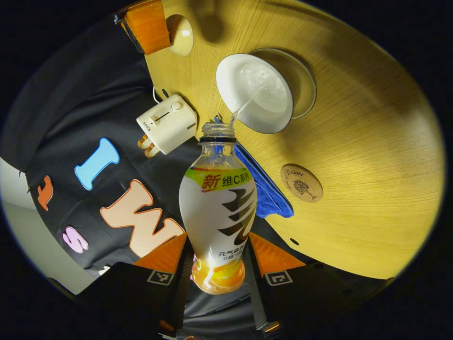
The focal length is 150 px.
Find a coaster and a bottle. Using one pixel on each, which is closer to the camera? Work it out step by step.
Coaster: at (301, 183), depth ≈ 24.2 cm
Bottle: at (218, 212), depth ≈ 8.9 cm
Compare the depths: 8.9 < 24.2
Closer to the camera: bottle
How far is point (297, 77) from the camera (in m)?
0.108
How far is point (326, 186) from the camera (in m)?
0.195
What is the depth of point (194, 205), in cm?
9.3
